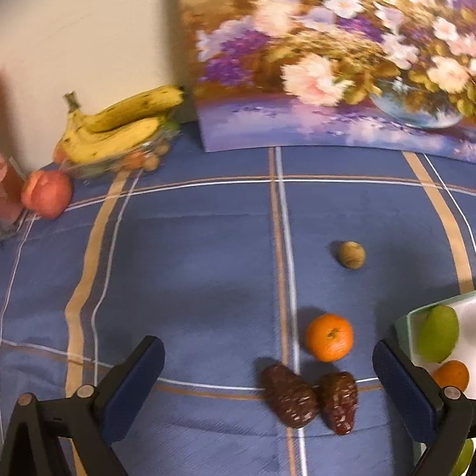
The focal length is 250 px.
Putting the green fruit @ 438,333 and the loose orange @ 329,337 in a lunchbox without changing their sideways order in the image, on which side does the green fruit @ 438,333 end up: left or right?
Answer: right
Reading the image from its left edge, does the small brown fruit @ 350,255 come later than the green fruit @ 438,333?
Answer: no
